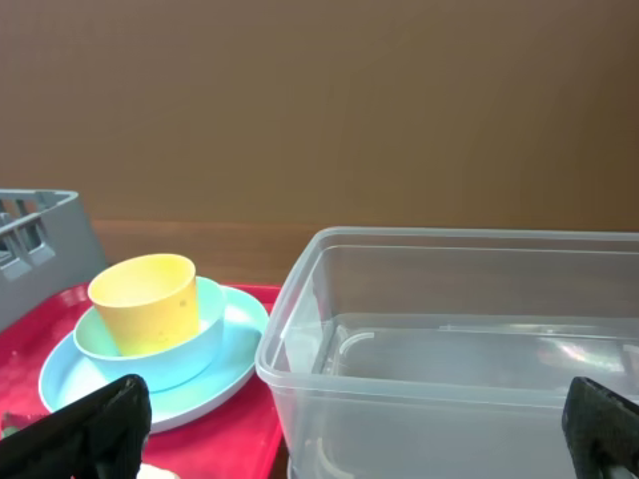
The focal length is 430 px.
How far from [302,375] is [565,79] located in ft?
1.56

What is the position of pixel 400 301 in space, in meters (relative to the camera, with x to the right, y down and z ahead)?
(0.076, 0.058, 0.400)

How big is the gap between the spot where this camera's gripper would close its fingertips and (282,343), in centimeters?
17.1

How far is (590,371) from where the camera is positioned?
330 millimetres

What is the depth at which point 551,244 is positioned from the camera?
13.32 inches

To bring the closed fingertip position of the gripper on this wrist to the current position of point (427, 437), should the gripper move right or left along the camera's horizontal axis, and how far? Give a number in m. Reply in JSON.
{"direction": "right", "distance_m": 0.050}

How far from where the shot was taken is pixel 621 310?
14.45 inches

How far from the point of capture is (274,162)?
0.61 meters

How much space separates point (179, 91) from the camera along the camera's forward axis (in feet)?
1.96

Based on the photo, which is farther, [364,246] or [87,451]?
[364,246]

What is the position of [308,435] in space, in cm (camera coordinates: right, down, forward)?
(-0.6, 11.1, 24.5)

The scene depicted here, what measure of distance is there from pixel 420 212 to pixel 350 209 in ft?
0.32

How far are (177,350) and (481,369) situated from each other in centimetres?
23.9

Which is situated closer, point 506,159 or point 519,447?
point 519,447

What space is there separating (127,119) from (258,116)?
0.20 meters

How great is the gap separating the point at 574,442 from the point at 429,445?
16.1cm

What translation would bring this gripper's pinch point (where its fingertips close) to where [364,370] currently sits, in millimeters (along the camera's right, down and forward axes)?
(30, 75, 266)

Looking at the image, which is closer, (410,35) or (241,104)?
(410,35)

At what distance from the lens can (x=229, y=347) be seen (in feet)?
1.27

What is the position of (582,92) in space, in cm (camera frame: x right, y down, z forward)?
(31.4, -17.6, 48.6)

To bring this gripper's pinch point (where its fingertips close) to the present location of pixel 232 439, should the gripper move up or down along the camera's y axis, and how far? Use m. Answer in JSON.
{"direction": "down", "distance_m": 0.107}

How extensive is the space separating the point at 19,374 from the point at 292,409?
29.6cm

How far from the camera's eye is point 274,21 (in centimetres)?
53.1

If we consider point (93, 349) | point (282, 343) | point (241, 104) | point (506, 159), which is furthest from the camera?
point (241, 104)

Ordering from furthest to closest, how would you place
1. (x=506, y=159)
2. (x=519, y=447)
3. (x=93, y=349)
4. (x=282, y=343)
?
1. (x=506, y=159)
2. (x=93, y=349)
3. (x=282, y=343)
4. (x=519, y=447)

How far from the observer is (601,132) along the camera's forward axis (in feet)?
1.64

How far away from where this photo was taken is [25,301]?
46.0 cm
